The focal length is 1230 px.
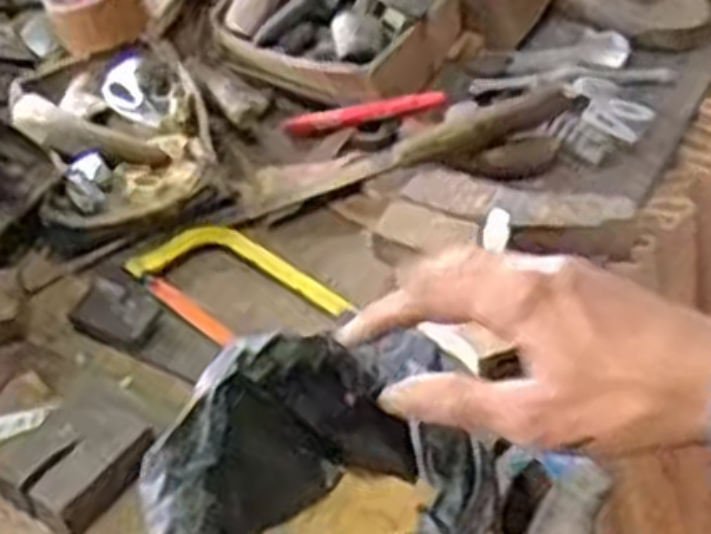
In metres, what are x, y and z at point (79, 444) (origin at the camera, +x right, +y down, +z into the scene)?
(-0.186, 0.119, 0.822)

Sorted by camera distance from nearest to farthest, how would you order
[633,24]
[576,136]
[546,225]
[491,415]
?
[491,415]
[546,225]
[576,136]
[633,24]

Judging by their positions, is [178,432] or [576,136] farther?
[576,136]

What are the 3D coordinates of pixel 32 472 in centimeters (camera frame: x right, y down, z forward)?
(-21.2, 13.5, 80.1)

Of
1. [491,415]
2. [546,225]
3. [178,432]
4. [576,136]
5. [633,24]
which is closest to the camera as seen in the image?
[491,415]

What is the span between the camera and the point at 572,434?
42.4 cm

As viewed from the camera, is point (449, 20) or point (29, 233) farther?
point (449, 20)

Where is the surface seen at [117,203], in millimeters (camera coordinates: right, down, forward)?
(-196, -52, 1013)

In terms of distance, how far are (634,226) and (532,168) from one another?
10.6 cm

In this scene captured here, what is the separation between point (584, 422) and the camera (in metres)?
0.422

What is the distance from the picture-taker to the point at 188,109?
107.7 centimetres

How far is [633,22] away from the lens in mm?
1175

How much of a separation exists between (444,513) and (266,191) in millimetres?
583

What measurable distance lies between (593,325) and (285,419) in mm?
165

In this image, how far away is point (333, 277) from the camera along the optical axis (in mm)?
992

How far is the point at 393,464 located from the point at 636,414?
0.556 feet

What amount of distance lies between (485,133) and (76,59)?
406 mm

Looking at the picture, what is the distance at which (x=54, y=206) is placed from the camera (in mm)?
999

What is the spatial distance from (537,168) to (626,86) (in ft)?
0.444

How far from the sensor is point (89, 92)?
1.115m

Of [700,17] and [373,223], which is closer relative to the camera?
[373,223]

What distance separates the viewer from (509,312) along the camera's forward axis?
17.61 inches

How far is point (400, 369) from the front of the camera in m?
0.523
